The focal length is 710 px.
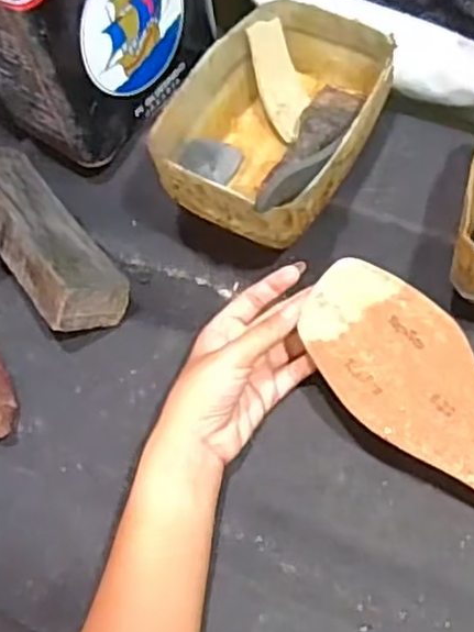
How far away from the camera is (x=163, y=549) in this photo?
39.7 cm

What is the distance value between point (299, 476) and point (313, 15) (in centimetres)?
34.4

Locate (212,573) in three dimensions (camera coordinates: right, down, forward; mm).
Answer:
(-13, 149, 424)

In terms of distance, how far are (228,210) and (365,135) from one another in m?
0.115

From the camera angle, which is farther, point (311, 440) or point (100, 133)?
point (100, 133)

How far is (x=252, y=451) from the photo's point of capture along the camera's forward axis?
450 mm

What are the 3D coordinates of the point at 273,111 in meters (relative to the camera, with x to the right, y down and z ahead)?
(0.029, -0.158, 0.545)

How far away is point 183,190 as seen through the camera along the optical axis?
1.593 feet

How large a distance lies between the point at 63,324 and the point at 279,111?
0.228 m

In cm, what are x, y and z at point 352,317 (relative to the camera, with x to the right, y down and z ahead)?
(7.2, 0.0, 43.6)

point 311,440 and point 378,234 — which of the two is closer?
point 311,440

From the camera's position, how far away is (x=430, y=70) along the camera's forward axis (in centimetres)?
68.0

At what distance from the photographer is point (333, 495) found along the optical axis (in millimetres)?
436

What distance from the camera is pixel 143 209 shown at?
58.2 cm

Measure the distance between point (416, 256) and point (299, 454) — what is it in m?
0.170

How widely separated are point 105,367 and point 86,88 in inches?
7.73

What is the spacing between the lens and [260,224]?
47.6cm

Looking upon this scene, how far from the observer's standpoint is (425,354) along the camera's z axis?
1.379 ft

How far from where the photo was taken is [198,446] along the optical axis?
0.417 m

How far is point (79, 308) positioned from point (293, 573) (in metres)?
0.213
